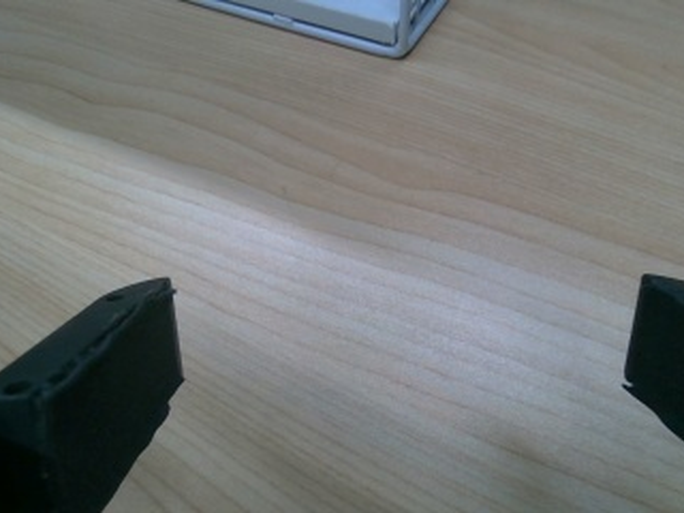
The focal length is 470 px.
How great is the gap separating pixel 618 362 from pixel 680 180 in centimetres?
7.9

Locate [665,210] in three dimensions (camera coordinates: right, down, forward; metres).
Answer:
(0.111, -0.016, 0.153)

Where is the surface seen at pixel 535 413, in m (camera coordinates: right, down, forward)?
(0.051, 0.041, 0.120)

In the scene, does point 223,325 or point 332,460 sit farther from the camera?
point 223,325

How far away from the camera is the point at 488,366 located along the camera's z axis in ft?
0.417

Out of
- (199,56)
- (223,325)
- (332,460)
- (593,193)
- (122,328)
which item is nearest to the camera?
(122,328)

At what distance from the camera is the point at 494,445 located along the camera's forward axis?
0.381ft

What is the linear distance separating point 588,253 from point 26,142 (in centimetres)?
20.7

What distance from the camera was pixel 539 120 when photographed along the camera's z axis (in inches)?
7.00

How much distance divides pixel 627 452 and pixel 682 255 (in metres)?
0.069

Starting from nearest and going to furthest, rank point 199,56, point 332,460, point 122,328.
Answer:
1. point 122,328
2. point 332,460
3. point 199,56

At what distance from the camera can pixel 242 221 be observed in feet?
0.517

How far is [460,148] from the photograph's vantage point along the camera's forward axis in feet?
0.564

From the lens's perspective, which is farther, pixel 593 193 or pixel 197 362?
pixel 593 193

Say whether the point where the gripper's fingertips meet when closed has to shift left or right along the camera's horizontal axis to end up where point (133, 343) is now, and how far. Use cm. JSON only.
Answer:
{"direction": "left", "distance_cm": 4.4}

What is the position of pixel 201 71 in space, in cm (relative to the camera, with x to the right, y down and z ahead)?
(-6.0, -7.9, 20.1)

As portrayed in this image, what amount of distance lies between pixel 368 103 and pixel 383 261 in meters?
0.075

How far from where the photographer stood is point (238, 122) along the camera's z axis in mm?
184

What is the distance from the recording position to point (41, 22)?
8.83 inches

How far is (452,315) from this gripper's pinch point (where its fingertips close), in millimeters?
33

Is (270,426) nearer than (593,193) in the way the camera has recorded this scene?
Yes

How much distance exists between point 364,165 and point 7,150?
13.5 centimetres

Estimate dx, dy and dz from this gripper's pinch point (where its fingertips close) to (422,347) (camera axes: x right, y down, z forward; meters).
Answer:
(0.009, 0.019, 0.019)

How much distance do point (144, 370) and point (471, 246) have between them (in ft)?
0.350

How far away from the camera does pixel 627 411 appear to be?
11.9 cm

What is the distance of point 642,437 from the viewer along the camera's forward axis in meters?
0.115

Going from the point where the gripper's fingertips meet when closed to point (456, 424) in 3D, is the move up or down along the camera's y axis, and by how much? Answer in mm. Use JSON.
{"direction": "down", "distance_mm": 37}
